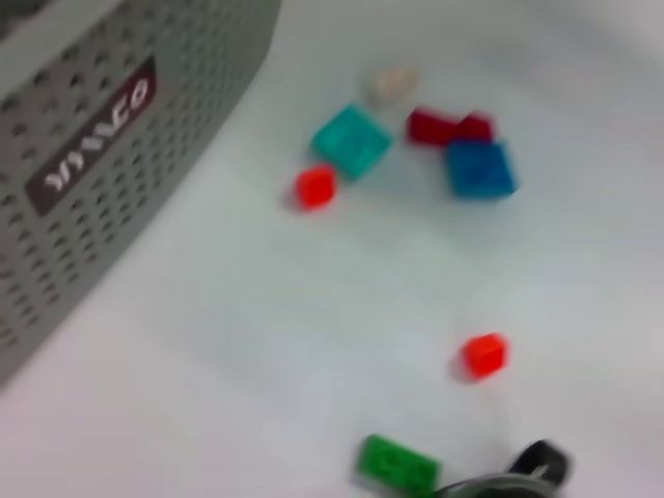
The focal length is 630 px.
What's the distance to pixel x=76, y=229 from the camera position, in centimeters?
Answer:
21.1 cm
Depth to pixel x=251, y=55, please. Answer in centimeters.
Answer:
30.2 cm
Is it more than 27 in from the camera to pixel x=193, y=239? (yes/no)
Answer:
no
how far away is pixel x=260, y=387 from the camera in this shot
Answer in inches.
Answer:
10.6 in
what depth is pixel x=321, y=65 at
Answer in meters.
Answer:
0.357 m
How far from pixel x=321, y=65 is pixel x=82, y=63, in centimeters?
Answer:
21.6 cm
